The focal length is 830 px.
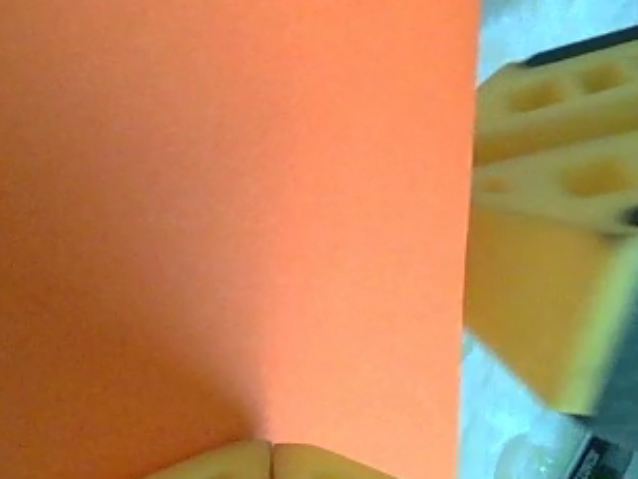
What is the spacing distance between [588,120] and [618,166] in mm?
19

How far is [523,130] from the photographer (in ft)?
0.456

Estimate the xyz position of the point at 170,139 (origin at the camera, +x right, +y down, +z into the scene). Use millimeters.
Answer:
(-15, -10, 82)

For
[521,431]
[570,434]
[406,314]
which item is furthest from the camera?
[570,434]

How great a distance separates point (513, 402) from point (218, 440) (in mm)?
262

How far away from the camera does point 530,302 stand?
0.397ft

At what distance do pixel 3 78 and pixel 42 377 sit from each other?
31mm

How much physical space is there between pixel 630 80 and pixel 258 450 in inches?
3.73

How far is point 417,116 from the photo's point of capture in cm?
10.1

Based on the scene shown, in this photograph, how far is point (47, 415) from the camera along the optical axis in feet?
0.280

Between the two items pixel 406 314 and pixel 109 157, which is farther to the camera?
pixel 406 314

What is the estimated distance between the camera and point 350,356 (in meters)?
0.106

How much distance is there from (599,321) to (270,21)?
63 millimetres

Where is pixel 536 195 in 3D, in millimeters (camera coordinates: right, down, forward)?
(31, -7, 121)

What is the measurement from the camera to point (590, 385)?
0.399 feet

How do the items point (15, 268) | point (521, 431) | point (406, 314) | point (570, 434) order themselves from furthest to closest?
point (570, 434), point (521, 431), point (406, 314), point (15, 268)

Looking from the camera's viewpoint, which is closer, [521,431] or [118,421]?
[118,421]

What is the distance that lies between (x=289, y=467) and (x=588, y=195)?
6.4 cm

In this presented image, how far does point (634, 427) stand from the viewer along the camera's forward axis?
126mm

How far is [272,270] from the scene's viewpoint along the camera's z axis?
94 millimetres

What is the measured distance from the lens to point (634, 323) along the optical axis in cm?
11.5

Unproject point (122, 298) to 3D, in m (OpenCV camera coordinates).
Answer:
(-0.020, 0.006, 0.084)

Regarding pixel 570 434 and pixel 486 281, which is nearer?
pixel 486 281
